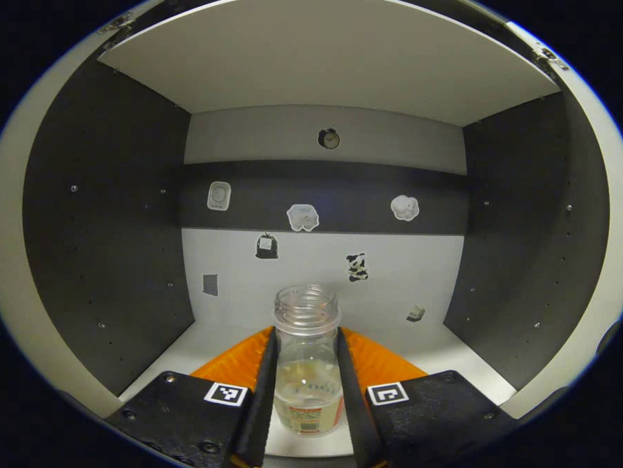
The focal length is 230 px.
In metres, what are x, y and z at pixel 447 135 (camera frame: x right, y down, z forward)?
(0.233, -0.189, 0.294)

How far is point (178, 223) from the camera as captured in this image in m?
0.31

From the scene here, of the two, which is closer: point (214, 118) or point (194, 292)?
point (214, 118)

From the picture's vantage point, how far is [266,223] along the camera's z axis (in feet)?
1.03

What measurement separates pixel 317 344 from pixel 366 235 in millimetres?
222

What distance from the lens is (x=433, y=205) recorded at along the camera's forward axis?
31.1cm

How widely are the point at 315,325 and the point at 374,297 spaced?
231 millimetres

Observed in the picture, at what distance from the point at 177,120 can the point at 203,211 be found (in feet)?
0.58

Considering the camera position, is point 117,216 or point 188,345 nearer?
point 117,216

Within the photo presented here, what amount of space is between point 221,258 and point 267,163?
0.578 feet

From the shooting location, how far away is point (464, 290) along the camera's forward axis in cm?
29.8

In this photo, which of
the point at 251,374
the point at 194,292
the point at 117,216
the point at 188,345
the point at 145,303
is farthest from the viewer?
the point at 194,292

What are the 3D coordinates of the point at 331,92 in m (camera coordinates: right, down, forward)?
(0.028, -0.221, 0.250)

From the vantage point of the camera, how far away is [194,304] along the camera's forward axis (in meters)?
0.34

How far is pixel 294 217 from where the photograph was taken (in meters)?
0.31

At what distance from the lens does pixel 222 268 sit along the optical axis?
324mm

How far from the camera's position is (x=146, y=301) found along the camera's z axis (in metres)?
0.22

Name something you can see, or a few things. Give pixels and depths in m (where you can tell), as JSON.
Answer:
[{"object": "bottle", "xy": [308, 368], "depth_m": 0.113}, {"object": "cabinet", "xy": [106, 207]}]
